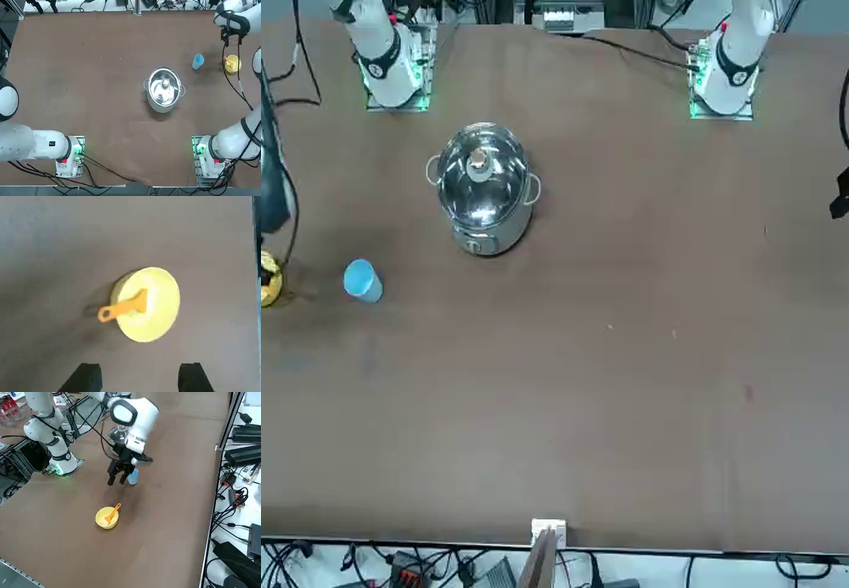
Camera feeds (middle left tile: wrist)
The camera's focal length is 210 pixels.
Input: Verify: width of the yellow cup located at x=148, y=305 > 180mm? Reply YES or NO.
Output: NO
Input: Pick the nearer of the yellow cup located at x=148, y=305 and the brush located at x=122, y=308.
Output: The brush, I think.
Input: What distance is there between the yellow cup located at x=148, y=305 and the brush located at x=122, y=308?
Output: About 3.3in, straight-line.
